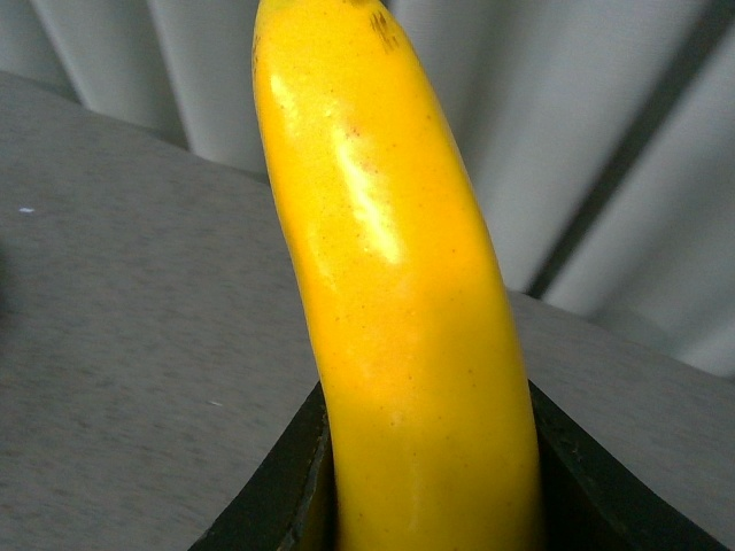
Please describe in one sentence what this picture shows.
A yellow banana is seen close up between dark gripper fingers, above a grey surface with a pale, ridged backdrop behind it.
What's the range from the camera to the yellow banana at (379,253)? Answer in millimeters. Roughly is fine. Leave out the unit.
71
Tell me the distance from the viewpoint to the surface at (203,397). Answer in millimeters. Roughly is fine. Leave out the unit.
313
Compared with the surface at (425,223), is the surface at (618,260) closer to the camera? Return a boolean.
false
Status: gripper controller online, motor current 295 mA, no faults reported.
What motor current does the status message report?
The reported motor current is 295 mA.
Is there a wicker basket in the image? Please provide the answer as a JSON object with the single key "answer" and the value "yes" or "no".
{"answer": "no"}
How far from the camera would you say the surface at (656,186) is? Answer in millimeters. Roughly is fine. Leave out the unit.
274
